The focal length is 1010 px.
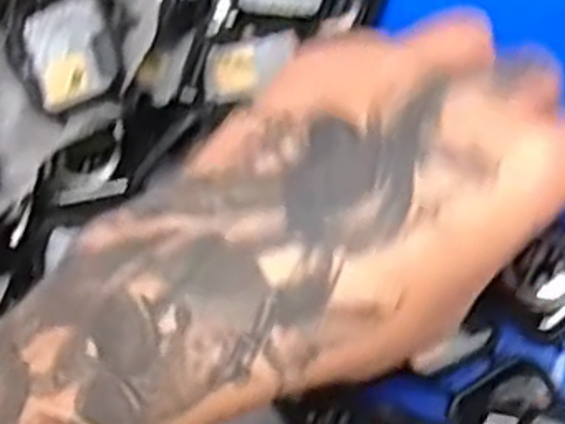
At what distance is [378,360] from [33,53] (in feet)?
0.647

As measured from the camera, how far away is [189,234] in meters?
0.225

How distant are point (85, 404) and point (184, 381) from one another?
0.90 inches

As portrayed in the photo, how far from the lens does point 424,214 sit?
0.757ft

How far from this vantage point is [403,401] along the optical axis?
1.057ft

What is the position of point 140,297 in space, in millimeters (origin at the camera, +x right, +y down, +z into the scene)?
(-31, 18, 220)

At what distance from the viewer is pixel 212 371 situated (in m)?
0.217

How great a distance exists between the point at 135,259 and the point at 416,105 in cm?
7.6

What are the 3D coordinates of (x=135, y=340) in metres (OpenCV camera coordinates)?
(-0.031, 0.028, 0.219)

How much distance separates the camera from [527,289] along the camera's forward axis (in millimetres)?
334

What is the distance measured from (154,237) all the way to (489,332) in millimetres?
151

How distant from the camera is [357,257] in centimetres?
22.5

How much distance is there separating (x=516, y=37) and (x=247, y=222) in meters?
0.193

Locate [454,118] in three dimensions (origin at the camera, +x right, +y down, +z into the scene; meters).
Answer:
(0.041, -0.023, 0.240)

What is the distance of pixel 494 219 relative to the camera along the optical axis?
23.8 cm

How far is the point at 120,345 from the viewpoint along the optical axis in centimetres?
22.0

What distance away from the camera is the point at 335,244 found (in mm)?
224
